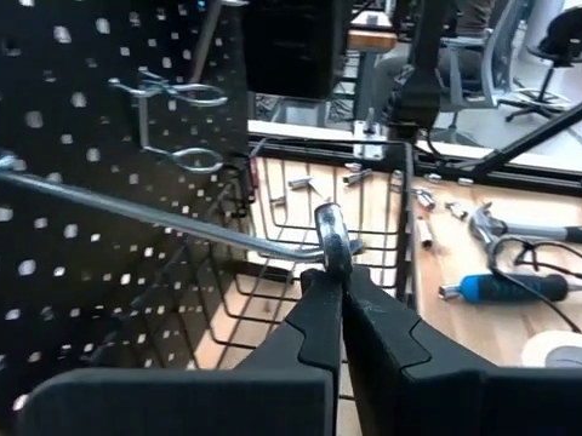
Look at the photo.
The surface at (254, 303) appears at a camera distance of 16.8 inches.
The surface at (300, 212) and the surface at (426, 264) are 7.8 inches apart.
The surface at (300, 212) lies at roughly 23.4 inches from the camera.
The surface at (370, 40) lies at a distance from the surface at (142, 91) of about 77.4 inches.
